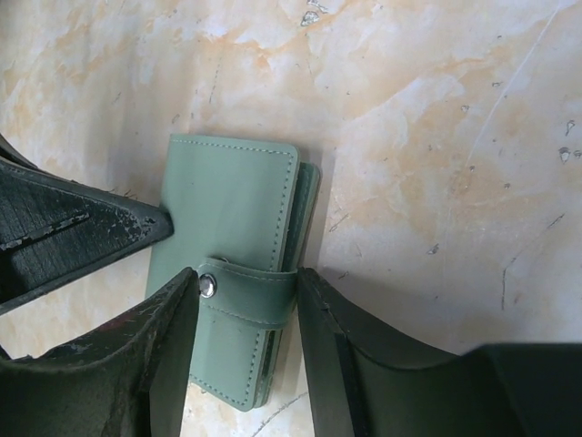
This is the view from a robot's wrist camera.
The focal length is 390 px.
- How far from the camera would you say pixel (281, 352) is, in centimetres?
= 16.1
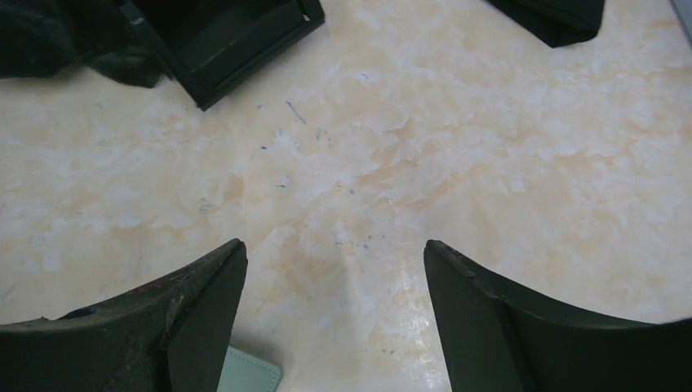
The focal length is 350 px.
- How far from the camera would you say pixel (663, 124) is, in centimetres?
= 30.7
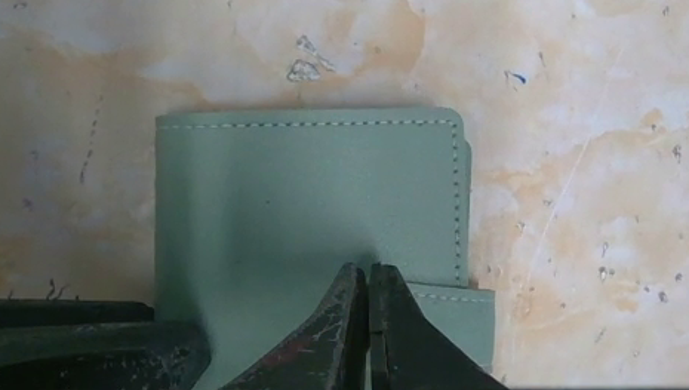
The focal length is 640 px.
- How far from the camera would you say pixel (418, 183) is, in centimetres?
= 15.8
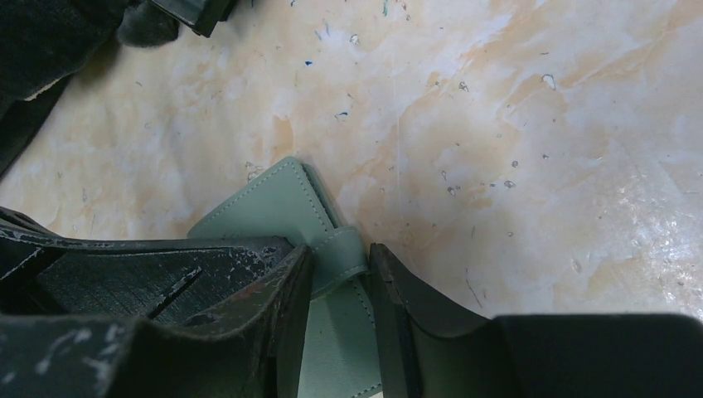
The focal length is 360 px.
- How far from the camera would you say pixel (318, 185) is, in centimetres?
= 16.9
